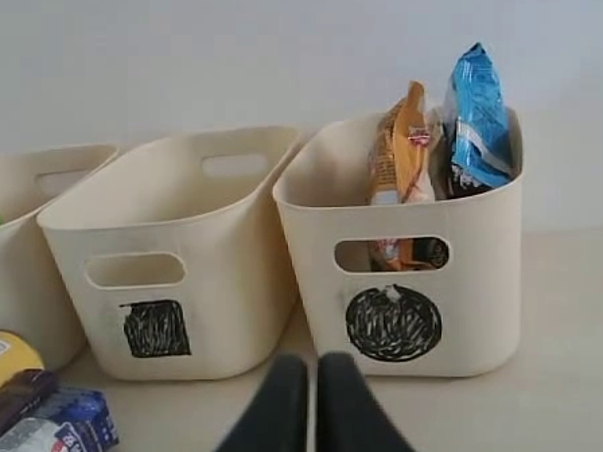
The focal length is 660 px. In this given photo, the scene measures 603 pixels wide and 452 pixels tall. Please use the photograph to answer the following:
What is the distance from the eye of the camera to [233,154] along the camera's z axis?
70.1 centimetres

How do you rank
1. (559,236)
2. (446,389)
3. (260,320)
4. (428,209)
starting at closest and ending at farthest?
(428,209)
(446,389)
(260,320)
(559,236)

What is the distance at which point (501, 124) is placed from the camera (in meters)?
0.540

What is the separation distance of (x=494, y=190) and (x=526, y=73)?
24.4 centimetres

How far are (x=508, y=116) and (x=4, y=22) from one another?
51.2 centimetres

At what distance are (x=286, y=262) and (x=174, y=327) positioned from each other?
10.5 centimetres

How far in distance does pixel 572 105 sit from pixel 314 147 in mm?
247

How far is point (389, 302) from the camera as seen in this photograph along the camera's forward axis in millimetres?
459

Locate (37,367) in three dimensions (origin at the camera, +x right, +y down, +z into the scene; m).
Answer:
(-0.200, 0.108, 0.513)

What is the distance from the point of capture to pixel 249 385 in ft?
1.700

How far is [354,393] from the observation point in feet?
0.326

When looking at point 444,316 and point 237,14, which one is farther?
point 237,14

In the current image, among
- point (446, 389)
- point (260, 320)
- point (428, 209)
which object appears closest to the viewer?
point (428, 209)

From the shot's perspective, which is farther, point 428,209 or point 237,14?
point 237,14

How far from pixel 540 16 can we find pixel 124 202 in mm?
417

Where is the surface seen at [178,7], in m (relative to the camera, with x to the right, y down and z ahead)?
(-0.120, -0.214, 0.654)

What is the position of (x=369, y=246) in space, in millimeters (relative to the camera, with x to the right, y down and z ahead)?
(49, 15, 480)

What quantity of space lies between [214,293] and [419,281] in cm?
15.1

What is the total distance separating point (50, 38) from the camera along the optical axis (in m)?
0.694

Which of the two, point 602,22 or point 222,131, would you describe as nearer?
point 602,22

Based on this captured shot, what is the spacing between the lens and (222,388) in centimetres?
52.1

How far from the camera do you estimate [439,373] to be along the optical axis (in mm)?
477

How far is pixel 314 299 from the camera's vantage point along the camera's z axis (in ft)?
1.576
